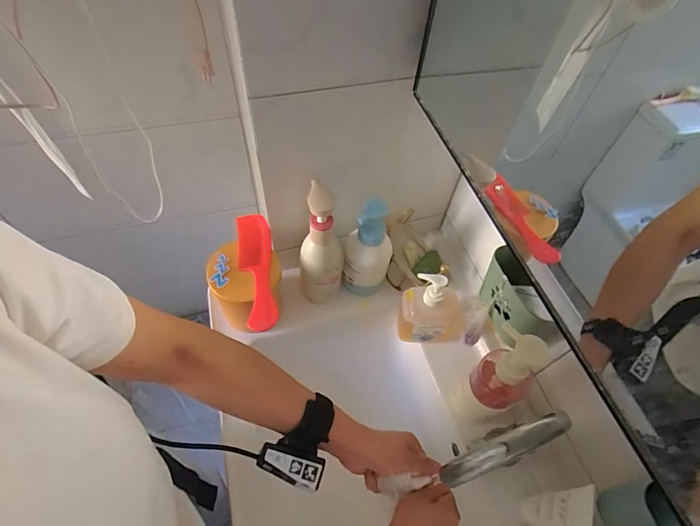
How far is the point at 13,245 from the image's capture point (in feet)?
0.769

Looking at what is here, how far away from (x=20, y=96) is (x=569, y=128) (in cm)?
136.6

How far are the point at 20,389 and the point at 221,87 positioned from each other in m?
0.773

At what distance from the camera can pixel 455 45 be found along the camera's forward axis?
0.470 metres

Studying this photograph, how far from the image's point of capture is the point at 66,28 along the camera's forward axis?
0.640 meters

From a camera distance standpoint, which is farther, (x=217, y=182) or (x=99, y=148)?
(x=217, y=182)

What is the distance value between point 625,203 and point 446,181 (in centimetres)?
108.7

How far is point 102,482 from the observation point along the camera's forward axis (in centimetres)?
24.2

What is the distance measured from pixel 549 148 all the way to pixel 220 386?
4.156 ft

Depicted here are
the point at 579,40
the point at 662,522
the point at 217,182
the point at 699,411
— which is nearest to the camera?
the point at 662,522

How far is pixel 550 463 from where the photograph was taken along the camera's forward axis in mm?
551

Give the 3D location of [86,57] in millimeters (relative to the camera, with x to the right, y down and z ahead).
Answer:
(-466, -362, 682)

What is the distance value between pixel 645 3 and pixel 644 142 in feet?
2.094

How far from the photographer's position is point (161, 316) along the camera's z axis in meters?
0.366

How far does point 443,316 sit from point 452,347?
0.153 metres

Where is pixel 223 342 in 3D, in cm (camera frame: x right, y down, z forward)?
(-13.0, 8.2, 39.8)

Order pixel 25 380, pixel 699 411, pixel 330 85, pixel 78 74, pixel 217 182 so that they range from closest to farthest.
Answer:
pixel 25 380 → pixel 330 85 → pixel 699 411 → pixel 78 74 → pixel 217 182

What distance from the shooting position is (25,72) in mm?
578

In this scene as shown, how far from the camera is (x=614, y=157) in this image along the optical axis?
1327 mm

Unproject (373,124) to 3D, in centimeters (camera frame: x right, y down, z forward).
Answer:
(3.3, -19.2, 53.7)

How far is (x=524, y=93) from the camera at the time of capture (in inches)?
22.41

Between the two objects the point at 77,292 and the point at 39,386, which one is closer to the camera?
the point at 39,386

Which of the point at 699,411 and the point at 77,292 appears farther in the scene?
the point at 699,411
